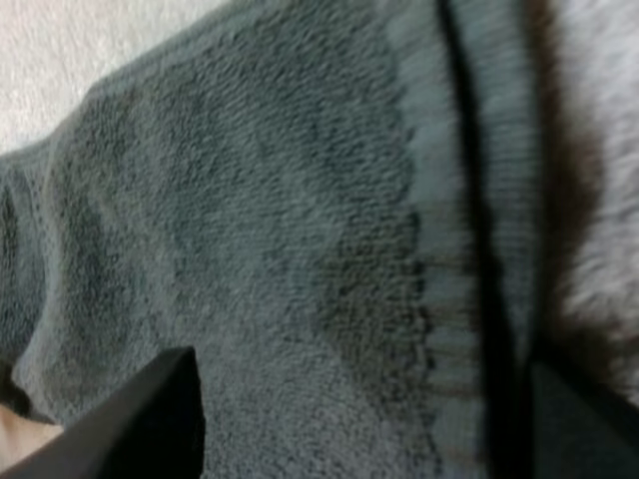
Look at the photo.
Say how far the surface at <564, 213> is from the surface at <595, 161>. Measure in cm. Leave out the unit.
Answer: 0.9
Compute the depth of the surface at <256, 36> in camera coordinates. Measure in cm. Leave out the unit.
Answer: 12.7
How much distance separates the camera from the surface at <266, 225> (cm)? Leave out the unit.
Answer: 13.6
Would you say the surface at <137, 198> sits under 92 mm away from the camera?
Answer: No.
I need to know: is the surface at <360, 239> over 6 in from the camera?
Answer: No.
